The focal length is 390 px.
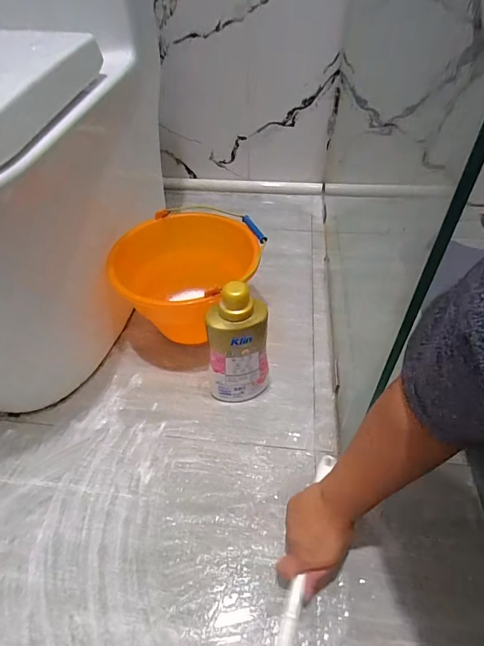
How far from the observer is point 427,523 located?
531mm

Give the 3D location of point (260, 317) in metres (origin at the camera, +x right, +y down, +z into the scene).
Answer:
(0.026, -0.008, 0.545)

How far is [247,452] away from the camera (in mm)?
608

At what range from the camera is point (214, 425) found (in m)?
0.639

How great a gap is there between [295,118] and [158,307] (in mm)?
704

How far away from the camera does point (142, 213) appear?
1.099 m

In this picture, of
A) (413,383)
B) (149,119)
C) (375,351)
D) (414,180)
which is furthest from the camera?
(414,180)

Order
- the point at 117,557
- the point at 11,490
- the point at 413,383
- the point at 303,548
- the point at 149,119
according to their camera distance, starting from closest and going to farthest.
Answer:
the point at 413,383 → the point at 303,548 → the point at 117,557 → the point at 11,490 → the point at 149,119

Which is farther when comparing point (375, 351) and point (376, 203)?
point (376, 203)

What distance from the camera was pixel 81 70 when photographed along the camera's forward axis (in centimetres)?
59.8

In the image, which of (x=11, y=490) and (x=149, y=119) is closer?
(x=11, y=490)

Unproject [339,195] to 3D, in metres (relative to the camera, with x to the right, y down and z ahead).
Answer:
(0.279, -0.368, 1.121)

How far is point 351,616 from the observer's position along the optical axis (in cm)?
46.5

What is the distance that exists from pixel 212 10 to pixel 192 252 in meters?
0.560

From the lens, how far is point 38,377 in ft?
2.144

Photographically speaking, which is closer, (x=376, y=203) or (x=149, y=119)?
(x=149, y=119)

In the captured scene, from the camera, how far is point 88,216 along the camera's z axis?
1.087 meters

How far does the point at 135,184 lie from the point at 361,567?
976mm

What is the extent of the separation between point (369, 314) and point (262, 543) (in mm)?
488

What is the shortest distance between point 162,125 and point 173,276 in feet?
1.662

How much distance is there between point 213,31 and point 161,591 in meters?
1.089

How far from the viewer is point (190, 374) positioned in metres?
0.711

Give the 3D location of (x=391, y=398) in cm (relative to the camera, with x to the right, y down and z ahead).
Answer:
(14.1, 7.2, 37.0)
